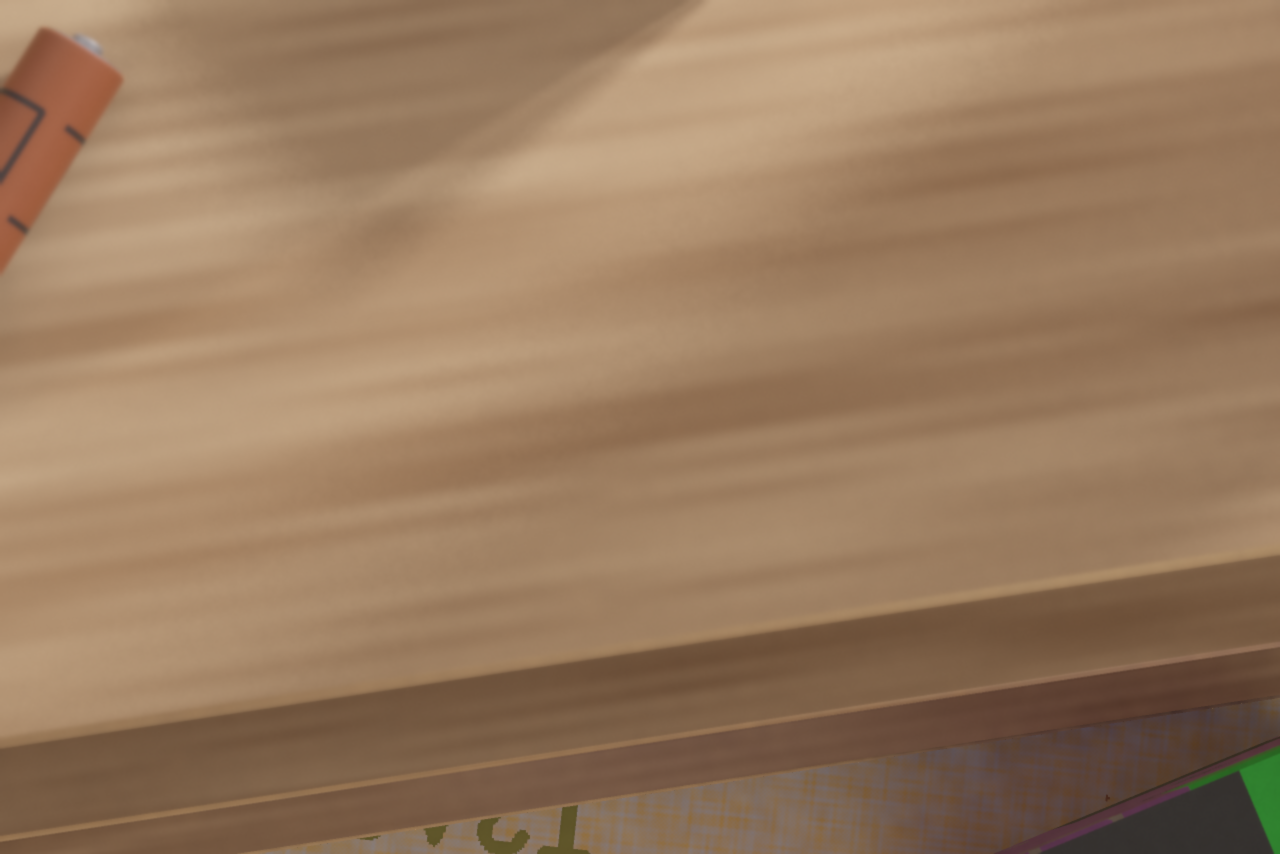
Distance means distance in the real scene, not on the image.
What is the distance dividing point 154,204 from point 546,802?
436 millimetres

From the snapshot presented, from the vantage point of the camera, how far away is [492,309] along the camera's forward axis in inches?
20.24

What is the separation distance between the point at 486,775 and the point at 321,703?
21.7cm

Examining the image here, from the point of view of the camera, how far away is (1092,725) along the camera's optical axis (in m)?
0.95

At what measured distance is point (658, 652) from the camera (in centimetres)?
72.7

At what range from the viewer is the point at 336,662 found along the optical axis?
1.671 ft

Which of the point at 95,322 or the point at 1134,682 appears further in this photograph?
the point at 1134,682

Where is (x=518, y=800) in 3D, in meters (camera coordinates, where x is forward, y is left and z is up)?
(0.939, 0.024, -0.072)

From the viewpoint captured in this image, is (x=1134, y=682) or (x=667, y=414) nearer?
(x=667, y=414)

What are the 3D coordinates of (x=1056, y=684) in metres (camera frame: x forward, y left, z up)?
(0.944, -0.081, -0.050)

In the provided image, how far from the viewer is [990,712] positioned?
94.3cm

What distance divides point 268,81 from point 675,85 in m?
0.04

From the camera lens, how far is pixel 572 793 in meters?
0.94

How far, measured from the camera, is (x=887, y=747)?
37.07 inches

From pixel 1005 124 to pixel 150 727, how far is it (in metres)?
0.25

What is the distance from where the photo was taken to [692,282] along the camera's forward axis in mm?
515

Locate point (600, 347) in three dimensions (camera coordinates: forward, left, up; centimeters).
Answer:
(51.4, 0.4, 0.8)

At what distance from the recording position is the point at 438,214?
1.690 feet

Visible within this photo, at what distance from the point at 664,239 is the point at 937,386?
0.03m

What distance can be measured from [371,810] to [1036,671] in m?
0.24
